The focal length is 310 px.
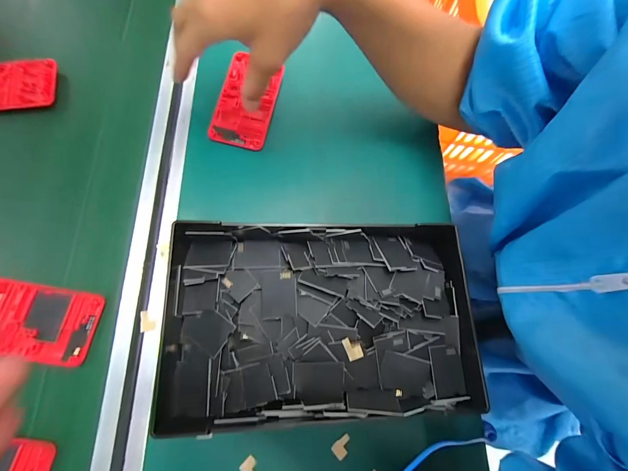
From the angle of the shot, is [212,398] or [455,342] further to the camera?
[455,342]

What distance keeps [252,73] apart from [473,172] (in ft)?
1.855

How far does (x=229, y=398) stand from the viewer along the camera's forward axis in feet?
0.830

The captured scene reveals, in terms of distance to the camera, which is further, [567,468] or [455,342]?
[455,342]

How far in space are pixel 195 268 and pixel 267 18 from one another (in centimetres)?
20.7

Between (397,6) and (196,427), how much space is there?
364 millimetres

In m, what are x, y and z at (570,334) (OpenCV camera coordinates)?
(0.180, 0.070, 0.220)

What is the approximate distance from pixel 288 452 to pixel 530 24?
0.390m

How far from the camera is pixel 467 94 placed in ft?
0.970

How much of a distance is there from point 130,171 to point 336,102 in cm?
60.5

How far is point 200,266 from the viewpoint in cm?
27.9

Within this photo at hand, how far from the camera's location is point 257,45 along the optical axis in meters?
0.246

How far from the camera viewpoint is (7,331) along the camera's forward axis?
0.266m

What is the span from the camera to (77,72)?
99.7 cm

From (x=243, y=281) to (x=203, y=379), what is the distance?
0.086 metres

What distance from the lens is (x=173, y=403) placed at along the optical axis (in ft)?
0.816

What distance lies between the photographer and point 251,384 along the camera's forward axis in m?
0.253

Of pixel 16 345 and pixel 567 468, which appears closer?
pixel 567 468

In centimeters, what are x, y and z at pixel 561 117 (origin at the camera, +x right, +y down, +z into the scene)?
(16.1, -7.7, 20.4)

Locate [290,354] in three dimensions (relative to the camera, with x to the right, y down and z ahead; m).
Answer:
(-0.019, 0.099, 0.260)

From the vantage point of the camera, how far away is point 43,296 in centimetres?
27.7
